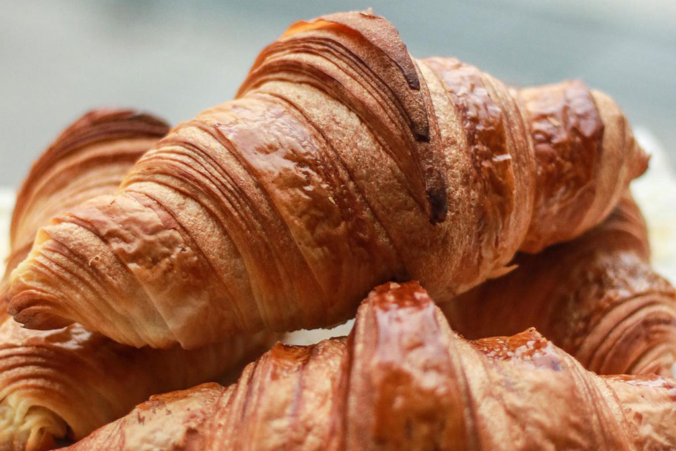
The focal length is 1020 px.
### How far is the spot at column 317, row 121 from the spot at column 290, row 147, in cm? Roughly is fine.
1 centimeter

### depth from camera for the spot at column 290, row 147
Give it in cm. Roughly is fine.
23 centimeters

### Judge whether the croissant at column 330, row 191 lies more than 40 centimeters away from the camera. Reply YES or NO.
NO

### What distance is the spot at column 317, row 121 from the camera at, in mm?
235 millimeters

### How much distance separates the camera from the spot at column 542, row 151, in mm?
265 millimeters

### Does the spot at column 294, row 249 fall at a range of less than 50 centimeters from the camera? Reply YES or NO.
YES

